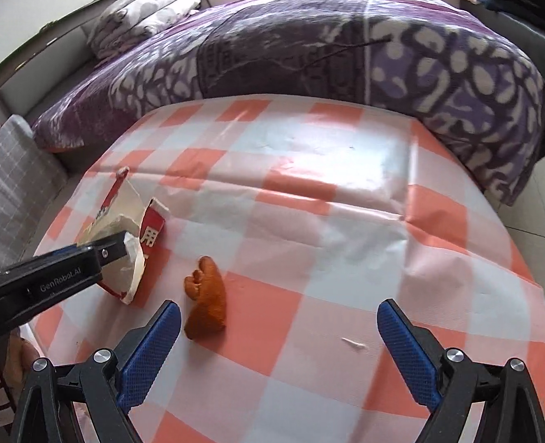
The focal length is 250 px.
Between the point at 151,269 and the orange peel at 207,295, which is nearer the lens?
The orange peel at 207,295, it seems.
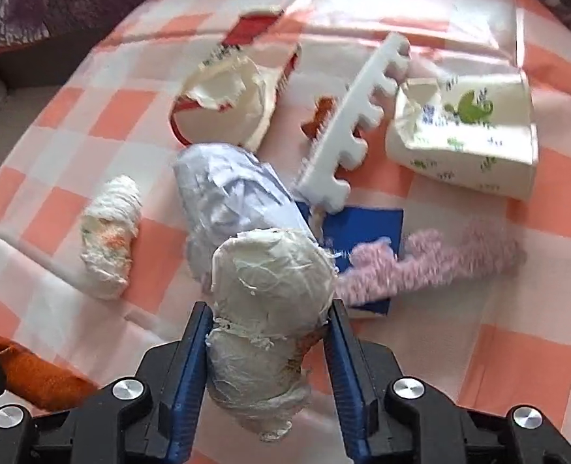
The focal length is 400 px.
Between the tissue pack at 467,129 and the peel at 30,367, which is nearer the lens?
The peel, it seems.
